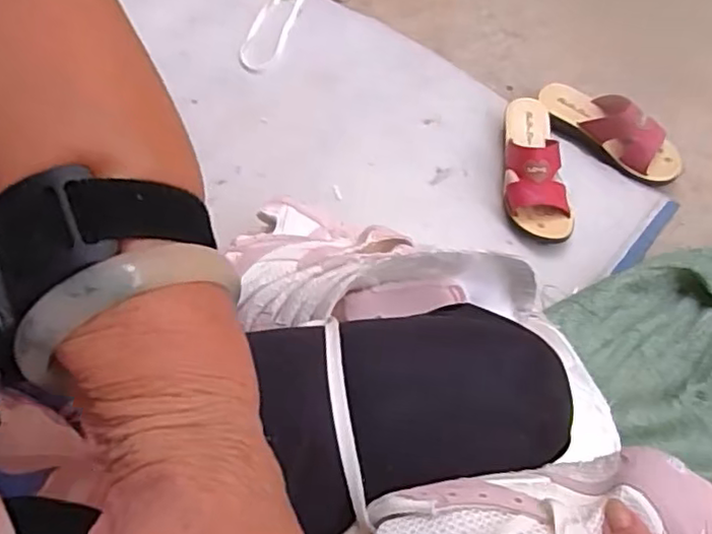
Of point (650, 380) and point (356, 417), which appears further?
point (650, 380)

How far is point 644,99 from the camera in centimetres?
94.4

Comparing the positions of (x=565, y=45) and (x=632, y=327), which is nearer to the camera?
(x=632, y=327)

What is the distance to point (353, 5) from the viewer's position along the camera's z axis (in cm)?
109.8

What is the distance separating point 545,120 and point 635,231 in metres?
0.206

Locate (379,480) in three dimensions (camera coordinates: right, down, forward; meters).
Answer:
(0.014, 0.112, 0.343)

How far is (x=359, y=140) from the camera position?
0.939 m

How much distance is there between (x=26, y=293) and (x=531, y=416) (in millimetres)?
264

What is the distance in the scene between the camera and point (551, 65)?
39.04 inches

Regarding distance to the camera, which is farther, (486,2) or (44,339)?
(486,2)

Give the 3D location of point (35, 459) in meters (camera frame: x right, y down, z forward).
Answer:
(-0.137, 0.083, 0.305)

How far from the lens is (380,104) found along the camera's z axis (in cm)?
97.0

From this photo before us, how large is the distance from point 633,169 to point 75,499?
31.74 inches

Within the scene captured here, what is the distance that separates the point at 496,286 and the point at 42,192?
437mm

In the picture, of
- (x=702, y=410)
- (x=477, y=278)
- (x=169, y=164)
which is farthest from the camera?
(x=702, y=410)

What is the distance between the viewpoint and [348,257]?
1.975 ft

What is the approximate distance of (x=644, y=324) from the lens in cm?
76.6

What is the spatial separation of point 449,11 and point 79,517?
966 mm

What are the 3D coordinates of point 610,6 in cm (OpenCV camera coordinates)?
(43.6, -44.6, 105.1)

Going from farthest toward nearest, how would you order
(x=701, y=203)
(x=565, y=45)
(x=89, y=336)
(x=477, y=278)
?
(x=565, y=45), (x=701, y=203), (x=477, y=278), (x=89, y=336)

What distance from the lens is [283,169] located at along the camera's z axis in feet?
3.028

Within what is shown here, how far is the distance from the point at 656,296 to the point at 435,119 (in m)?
0.409

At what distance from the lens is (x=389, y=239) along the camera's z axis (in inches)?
24.88
